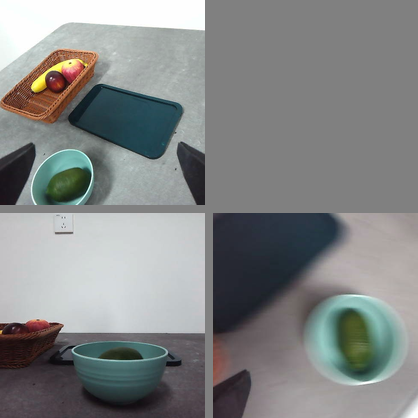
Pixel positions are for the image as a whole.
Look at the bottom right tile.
Input: How far does the avocado at (354, 339) sit from the gripper fingertips?
Output: approx 9.0 in
